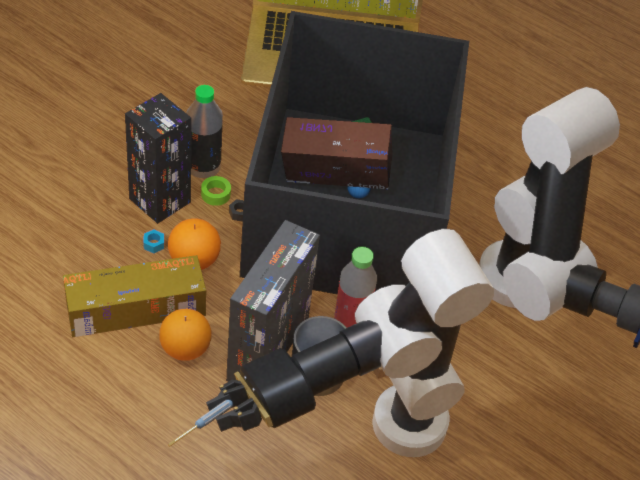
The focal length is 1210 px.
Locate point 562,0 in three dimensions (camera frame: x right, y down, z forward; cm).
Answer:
(49.0, -48.4, 244.2)

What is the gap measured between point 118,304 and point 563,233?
65.4cm

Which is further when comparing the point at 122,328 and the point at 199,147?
the point at 199,147

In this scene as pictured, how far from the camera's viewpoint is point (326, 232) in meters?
1.804

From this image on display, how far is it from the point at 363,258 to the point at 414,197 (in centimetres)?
33.9

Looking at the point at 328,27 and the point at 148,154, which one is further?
the point at 328,27

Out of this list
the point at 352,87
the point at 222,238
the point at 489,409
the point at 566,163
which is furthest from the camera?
the point at 352,87

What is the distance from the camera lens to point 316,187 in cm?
205.3

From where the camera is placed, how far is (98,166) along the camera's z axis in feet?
6.708

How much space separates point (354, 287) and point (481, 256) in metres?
0.278

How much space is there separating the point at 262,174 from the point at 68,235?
1.078 ft

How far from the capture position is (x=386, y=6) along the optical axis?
7.617 feet

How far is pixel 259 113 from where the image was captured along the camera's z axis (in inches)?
85.02

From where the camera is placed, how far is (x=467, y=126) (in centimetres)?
218.4

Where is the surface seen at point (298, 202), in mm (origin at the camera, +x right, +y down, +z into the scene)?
(-31, -55, 1763)

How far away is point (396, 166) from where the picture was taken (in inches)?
82.70

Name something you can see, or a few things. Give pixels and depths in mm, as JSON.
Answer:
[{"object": "box", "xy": [158, 157], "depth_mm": 1858}, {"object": "bottle", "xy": [355, 286], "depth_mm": 1771}]

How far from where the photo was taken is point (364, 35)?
201.4 centimetres
